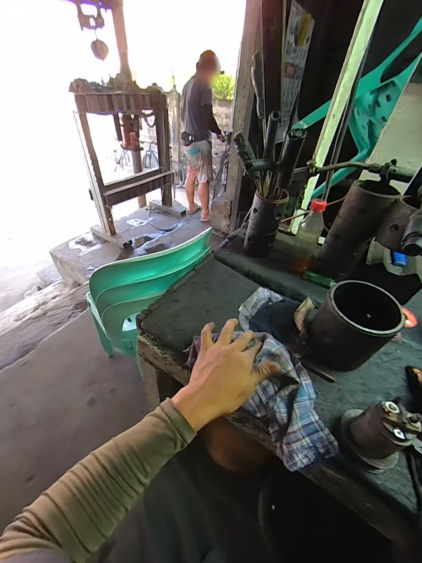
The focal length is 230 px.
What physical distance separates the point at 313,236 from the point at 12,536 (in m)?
0.645

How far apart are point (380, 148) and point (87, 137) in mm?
2343

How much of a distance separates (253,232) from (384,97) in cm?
116.3

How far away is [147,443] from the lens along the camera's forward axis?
27.7 centimetres

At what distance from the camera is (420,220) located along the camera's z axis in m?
0.332

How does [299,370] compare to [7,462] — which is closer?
[299,370]

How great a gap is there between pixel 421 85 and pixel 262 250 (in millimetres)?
535

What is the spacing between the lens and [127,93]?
2.163 m

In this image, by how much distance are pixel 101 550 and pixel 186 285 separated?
0.507 m

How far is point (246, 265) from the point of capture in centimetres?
63.8

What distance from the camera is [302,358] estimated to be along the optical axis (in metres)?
0.443

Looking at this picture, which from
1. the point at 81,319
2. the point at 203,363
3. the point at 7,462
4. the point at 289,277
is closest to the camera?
the point at 203,363

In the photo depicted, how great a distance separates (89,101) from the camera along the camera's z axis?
189.3cm

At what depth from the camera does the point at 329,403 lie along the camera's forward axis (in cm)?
37.9

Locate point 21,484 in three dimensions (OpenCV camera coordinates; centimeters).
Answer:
(-74.8, 80.2, 89.2)

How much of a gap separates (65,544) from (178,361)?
251mm

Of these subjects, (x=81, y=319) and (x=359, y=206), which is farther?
(x=81, y=319)

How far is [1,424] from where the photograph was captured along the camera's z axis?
1.041 meters

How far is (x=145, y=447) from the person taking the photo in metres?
0.275

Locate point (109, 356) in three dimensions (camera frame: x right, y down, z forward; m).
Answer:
(-0.594, 0.441, 1.327)

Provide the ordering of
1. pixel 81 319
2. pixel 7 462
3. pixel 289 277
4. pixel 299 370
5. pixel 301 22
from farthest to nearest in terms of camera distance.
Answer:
1. pixel 301 22
2. pixel 81 319
3. pixel 7 462
4. pixel 289 277
5. pixel 299 370

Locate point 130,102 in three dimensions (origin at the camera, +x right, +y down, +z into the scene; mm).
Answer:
(-799, -1786, 2250)

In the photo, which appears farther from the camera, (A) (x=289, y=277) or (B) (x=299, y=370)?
(A) (x=289, y=277)
